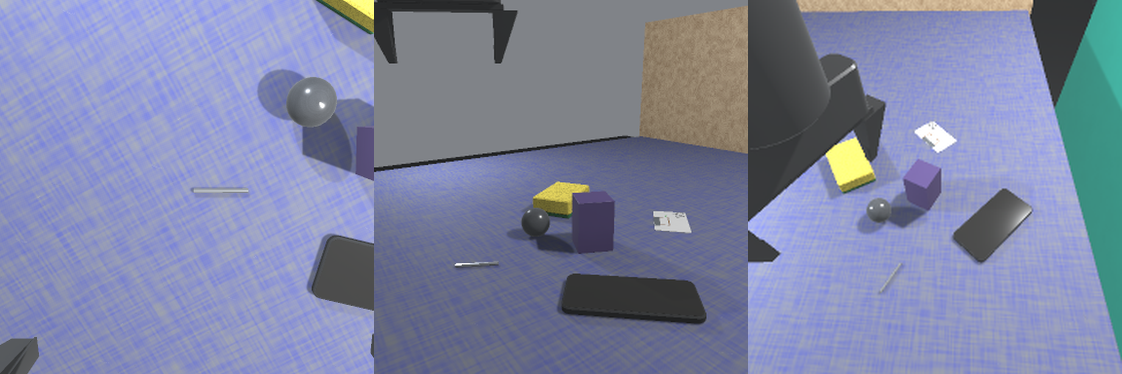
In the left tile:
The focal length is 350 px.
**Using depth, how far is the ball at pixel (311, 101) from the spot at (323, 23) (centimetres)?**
8.4 cm

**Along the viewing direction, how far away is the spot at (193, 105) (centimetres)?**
33.0 cm

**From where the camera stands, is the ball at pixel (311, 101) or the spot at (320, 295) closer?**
the ball at pixel (311, 101)

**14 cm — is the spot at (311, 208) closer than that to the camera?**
no

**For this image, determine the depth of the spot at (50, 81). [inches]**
13.1 in

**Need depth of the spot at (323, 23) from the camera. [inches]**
12.2 in

